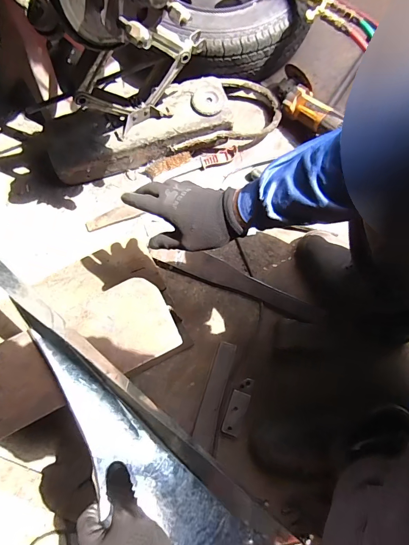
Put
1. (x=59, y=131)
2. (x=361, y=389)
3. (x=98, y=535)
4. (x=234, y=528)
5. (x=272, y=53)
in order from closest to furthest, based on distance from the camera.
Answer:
(x=98, y=535) < (x=234, y=528) < (x=361, y=389) < (x=59, y=131) < (x=272, y=53)

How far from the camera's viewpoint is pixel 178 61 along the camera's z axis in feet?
2.15

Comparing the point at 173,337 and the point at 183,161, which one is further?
the point at 183,161

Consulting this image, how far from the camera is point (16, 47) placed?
724mm

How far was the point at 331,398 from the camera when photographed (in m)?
0.65

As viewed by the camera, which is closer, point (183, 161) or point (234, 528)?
point (234, 528)

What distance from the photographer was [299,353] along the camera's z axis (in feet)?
2.29

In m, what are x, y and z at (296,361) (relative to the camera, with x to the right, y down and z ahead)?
(0.194, 0.189, 0.695)

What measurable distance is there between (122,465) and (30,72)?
833mm

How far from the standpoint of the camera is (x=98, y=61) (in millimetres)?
564

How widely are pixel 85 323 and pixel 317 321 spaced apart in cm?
48.2

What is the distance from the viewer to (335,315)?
0.71 m

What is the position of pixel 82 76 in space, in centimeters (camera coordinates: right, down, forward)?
(-35.1, -56.4, 94.8)

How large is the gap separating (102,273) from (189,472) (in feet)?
1.44

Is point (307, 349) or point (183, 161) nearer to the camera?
point (307, 349)

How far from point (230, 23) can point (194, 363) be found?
2.549ft

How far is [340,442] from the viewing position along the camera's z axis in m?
0.57

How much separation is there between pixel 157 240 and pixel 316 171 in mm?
247

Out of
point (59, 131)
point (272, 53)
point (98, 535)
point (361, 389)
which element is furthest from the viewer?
point (272, 53)

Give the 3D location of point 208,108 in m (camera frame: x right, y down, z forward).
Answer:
(0.009, -0.380, 0.761)

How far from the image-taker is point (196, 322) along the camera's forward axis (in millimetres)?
736

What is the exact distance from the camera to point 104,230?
79.0cm

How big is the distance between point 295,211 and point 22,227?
69.5 cm
